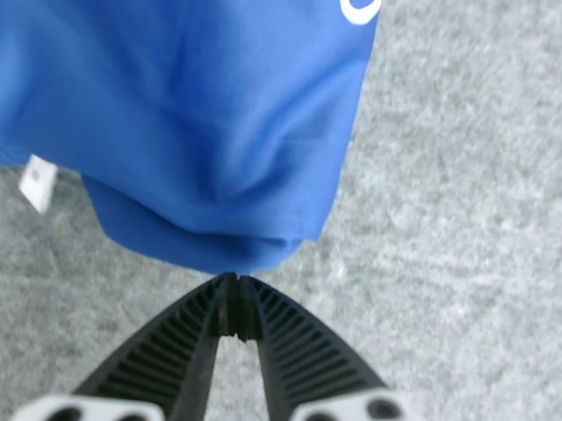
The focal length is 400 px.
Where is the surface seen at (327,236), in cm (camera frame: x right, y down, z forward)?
(2.3, 1.3, 17.2)

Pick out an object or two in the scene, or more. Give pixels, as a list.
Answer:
- rounded hem (228,254)

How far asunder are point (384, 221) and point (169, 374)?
11.4cm

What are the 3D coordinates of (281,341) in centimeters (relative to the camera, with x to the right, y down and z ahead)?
(0.1, 3.2, 9.5)

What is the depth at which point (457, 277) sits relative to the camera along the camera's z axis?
169 mm

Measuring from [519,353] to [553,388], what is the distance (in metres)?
0.020

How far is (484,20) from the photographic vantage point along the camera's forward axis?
171 millimetres

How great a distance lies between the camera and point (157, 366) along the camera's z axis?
0.087m

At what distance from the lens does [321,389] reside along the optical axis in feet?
0.265

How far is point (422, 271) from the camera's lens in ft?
0.557

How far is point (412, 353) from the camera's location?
169 mm

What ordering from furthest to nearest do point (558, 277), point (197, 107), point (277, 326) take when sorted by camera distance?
point (558, 277)
point (197, 107)
point (277, 326)

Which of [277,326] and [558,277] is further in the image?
[558,277]

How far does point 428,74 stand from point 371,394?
14.1 centimetres

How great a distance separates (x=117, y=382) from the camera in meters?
0.081

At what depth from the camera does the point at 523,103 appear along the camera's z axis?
0.169 m

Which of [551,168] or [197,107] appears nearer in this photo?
[197,107]

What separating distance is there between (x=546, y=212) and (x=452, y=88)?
65mm
